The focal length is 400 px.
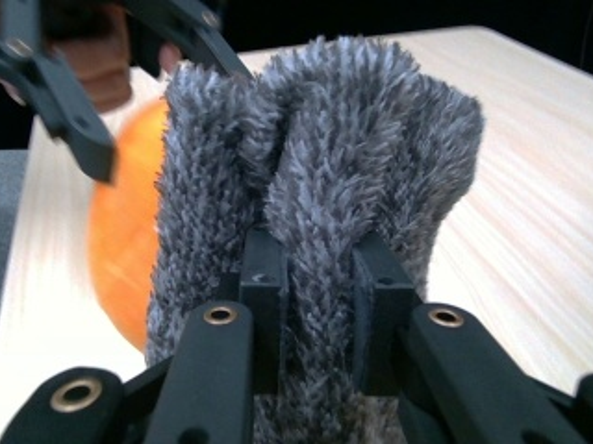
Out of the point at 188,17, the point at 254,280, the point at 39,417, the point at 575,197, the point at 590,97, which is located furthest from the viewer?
the point at 590,97

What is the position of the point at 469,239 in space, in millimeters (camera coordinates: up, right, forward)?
(-12, 116, 278)

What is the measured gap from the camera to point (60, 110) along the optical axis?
0.123 m

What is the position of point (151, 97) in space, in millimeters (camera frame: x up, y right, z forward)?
(131, -153, 411)

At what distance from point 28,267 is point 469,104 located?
0.853 feet

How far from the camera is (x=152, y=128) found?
126 mm

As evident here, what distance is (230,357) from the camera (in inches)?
2.24

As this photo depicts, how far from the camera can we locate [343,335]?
0.082 meters

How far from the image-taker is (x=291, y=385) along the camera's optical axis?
8.2cm

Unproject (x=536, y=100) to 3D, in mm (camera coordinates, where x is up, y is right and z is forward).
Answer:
(127, 250, 438)

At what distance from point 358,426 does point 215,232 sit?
0.167ft

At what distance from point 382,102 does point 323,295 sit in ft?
0.128

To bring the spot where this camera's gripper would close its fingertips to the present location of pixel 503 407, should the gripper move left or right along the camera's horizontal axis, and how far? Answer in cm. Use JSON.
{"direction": "right", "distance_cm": 2.5}

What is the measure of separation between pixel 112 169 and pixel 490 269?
0.751 ft

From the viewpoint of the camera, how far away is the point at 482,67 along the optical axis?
500mm

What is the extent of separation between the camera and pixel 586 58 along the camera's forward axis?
1.343 meters

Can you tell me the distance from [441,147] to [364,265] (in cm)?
3.1

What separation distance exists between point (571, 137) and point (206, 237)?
0.412 metres

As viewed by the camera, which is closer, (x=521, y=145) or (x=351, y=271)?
(x=351, y=271)

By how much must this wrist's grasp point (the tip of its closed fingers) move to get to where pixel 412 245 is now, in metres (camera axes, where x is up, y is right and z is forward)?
(0.003, 0.025, -0.019)

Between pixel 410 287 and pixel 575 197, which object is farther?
pixel 575 197

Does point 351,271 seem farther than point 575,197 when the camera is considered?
No

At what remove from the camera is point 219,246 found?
0.284 feet

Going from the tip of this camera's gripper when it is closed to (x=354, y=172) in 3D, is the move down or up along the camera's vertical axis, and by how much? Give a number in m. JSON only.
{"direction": "up", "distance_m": 0.018}

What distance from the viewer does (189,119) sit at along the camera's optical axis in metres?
0.078

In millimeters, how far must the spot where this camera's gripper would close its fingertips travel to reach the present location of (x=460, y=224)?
210

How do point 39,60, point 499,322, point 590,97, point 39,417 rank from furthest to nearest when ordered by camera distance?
1. point 590,97
2. point 499,322
3. point 39,60
4. point 39,417
